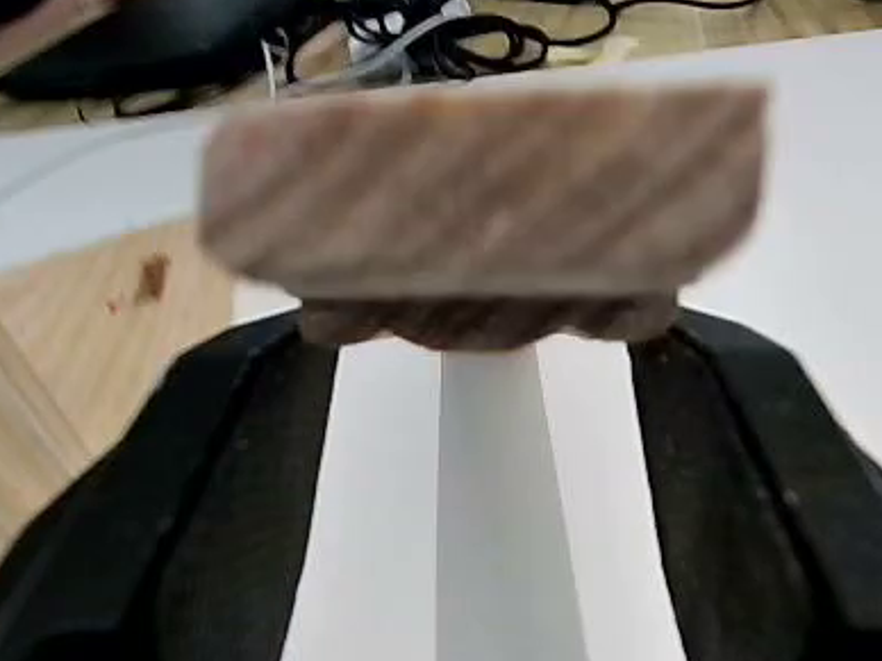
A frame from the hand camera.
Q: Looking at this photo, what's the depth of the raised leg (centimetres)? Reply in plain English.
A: Its depth is about 6.3 cm.
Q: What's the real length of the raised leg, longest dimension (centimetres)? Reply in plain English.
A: My estimate is 5.2 cm.
